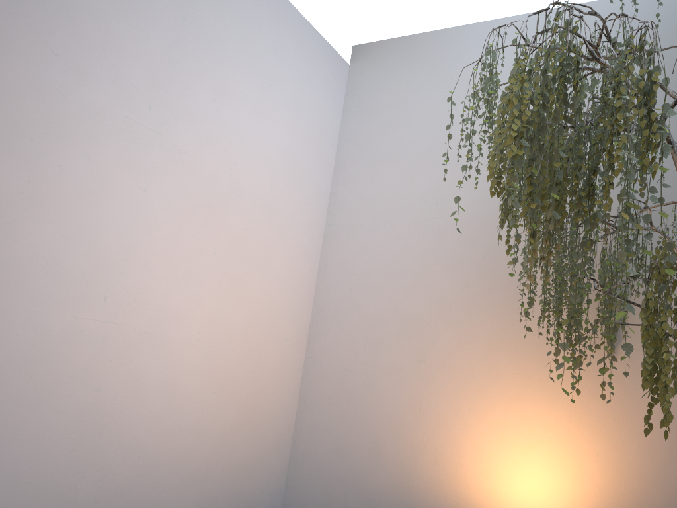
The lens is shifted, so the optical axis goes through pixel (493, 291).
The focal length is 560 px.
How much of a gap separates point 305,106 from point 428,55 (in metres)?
0.88

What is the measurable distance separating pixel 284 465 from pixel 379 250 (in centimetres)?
141

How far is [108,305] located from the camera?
2.32 metres

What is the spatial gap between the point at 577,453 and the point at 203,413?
189cm

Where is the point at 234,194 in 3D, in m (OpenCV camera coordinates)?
(-1.40, -0.52, 2.96)

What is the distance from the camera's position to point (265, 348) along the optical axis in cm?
318

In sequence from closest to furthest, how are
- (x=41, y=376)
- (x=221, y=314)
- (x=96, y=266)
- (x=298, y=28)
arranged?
1. (x=41, y=376)
2. (x=96, y=266)
3. (x=221, y=314)
4. (x=298, y=28)

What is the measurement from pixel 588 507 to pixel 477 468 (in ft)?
2.01

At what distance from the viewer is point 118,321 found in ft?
7.75

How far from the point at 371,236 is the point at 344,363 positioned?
2.67 ft

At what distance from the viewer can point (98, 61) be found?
7.48ft

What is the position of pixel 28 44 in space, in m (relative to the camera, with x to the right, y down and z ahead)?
(-1.73, -0.90, 2.04)

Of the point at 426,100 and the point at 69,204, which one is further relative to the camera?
the point at 426,100

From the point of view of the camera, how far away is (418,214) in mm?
3476

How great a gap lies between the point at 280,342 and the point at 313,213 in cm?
86

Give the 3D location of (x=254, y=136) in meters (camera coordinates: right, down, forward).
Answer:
(-1.35, -0.86, 3.10)

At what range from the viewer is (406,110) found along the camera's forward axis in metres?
3.69

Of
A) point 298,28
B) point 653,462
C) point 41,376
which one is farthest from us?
point 298,28

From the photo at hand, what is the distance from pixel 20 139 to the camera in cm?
201

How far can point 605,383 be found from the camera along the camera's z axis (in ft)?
8.77

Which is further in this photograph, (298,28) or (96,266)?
(298,28)

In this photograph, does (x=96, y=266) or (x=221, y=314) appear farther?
(x=221, y=314)

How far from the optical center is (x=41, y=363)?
208cm
